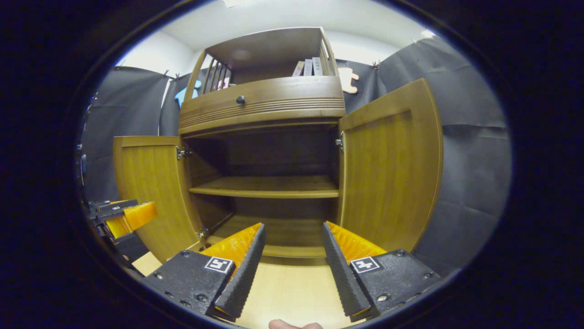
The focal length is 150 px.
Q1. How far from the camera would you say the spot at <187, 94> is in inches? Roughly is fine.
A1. 16 inches.

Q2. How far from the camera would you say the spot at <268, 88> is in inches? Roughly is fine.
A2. 14 inches.

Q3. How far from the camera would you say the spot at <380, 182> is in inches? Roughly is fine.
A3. 8 inches.

